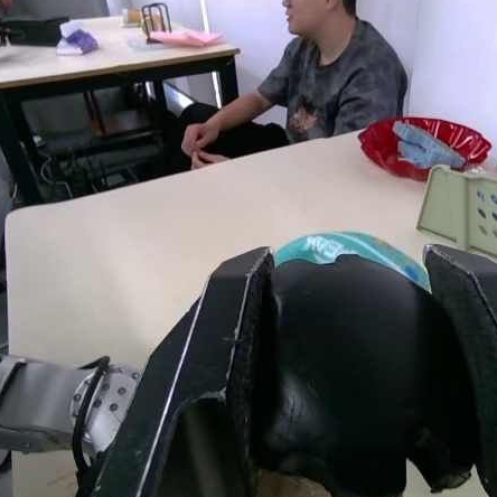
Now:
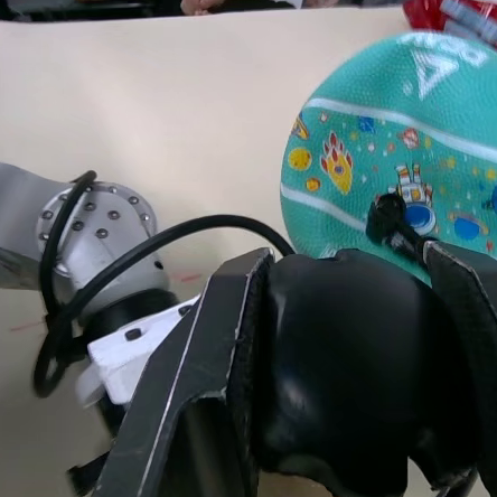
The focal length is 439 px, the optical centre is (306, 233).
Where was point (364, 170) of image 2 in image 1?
hidden
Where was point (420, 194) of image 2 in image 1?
hidden
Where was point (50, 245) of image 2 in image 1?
[79, 420]
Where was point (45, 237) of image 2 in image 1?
[76, 414]
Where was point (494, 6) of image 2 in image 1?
[440, 121]
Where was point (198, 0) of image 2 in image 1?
[195, 143]
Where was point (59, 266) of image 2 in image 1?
[86, 435]
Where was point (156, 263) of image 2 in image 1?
hidden
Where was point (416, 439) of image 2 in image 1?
on the gripper
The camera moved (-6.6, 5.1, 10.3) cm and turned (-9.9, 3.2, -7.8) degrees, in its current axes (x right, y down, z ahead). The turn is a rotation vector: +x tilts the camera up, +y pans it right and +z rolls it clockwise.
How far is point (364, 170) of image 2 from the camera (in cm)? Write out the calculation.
In image 1: hidden, so can't triangulate
Estimated depth ≈ 24.2 cm
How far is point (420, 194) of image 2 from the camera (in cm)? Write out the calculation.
In image 1: hidden, so can't triangulate
Estimated depth ≈ 23.1 cm
